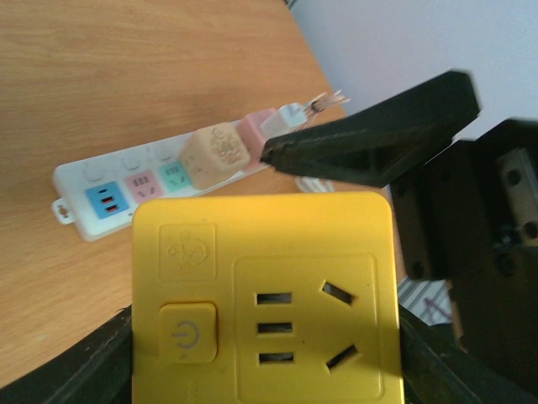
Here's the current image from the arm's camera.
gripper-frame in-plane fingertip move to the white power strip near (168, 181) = left by 12cm; down by 8cm
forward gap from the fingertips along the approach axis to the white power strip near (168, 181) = 28cm
